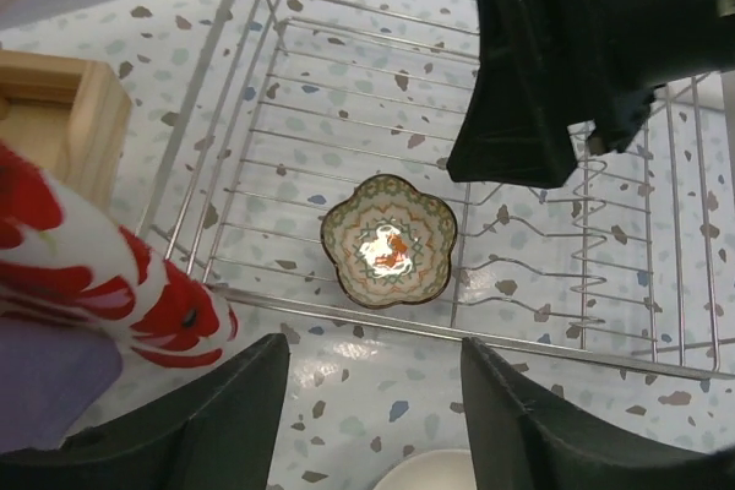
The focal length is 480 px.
In which lateral direction, left or right, does the dish rack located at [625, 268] sit relative to the gripper?
Right
What's the forward offset of the red-flowered cloth located at [75, 268] from the fingertips along the tool axis?
2.7 cm
Align with the red-flowered cloth located at [75, 268]: left or right?
Left
